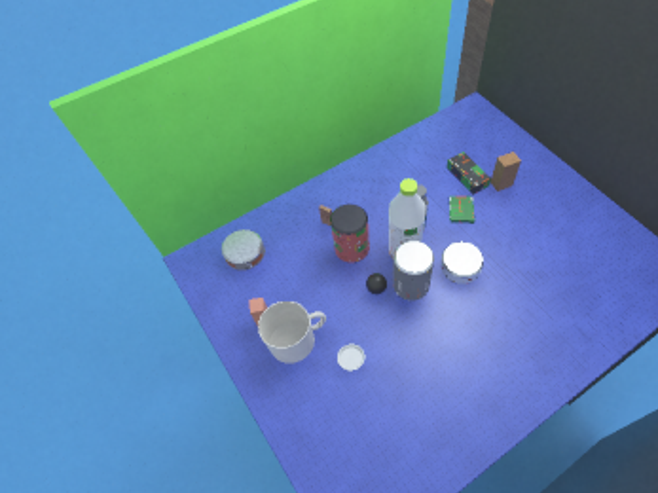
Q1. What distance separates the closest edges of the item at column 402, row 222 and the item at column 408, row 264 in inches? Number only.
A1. 0.6

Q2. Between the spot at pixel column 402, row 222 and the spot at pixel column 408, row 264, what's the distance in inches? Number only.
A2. 3.1

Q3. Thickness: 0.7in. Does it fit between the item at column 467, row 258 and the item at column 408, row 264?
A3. Yes

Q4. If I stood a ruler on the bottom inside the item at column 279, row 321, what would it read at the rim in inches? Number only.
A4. 3.1

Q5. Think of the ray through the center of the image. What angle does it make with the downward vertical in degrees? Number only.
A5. 34

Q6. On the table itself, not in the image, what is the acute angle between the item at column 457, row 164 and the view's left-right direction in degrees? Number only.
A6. 60

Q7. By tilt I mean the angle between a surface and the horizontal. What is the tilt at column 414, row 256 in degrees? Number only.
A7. 0

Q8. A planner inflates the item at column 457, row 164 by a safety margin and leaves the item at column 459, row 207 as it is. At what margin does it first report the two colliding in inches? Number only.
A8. 0.6

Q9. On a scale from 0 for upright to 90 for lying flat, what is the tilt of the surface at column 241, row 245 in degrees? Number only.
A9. 90

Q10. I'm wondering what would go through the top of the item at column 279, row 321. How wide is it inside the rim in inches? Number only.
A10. 3.5

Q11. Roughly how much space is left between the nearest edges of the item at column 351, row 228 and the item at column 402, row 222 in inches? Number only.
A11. 1.6

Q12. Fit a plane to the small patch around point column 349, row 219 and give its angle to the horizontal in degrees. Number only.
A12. 0

